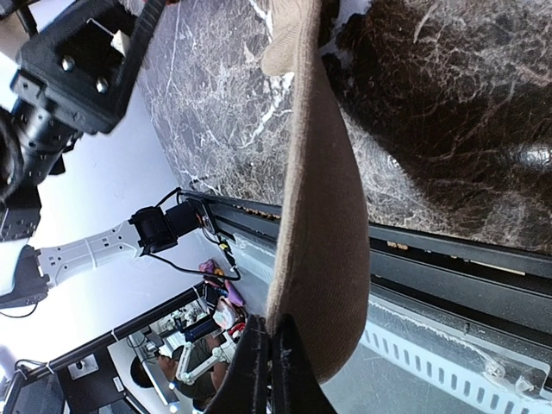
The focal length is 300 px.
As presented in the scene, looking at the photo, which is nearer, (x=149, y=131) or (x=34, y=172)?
(x=34, y=172)

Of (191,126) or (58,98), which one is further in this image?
(191,126)

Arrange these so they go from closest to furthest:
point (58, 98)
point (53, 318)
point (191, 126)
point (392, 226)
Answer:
point (58, 98), point (392, 226), point (191, 126), point (53, 318)

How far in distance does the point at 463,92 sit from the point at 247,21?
0.149 meters

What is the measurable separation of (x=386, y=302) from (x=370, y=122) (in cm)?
11.9

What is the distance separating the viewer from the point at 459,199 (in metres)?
0.107

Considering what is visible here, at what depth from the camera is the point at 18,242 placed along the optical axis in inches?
9.05

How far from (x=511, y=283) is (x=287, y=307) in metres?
0.102

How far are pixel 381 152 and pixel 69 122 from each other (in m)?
0.167

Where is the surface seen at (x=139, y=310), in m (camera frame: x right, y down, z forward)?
(-0.371, 0.298, 0.764)

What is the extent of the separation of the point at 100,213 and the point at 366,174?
2.450ft

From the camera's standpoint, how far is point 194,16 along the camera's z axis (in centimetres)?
23.4

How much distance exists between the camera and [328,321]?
0.266 feet

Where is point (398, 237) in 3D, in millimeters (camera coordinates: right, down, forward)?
(71, 16, 150)

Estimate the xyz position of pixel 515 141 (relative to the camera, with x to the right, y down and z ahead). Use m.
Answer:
(0.085, -0.023, 0.075)

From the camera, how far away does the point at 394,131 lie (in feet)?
0.401

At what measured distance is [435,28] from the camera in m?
0.081

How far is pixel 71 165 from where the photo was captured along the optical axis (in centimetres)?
65.3

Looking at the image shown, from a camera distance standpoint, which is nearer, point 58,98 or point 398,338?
point 58,98

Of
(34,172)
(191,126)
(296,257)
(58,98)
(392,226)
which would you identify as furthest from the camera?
(191,126)

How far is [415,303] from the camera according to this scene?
0.510 feet

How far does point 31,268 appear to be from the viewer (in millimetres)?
360

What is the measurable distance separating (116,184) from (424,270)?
29.84 inches
